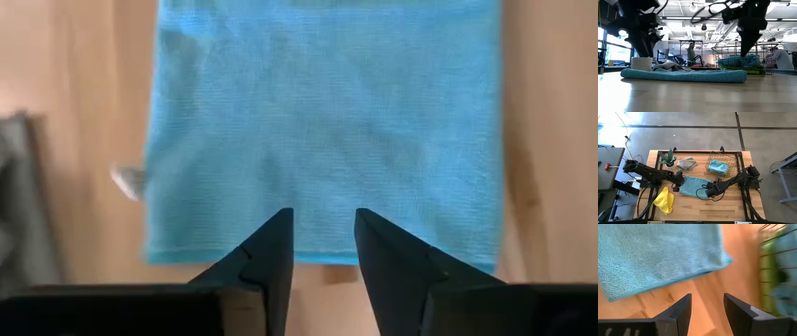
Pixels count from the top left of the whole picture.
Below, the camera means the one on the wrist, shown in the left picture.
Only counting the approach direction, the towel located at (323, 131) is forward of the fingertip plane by 7.4 cm.
